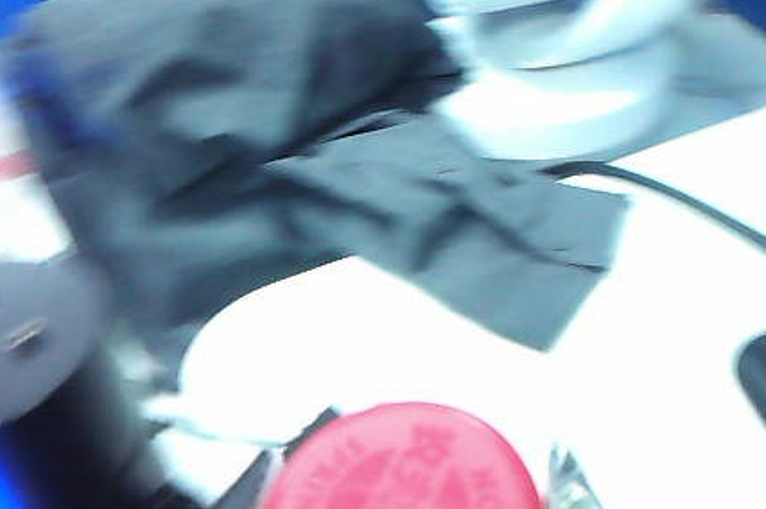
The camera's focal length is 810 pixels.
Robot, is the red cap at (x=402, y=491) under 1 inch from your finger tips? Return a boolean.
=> True
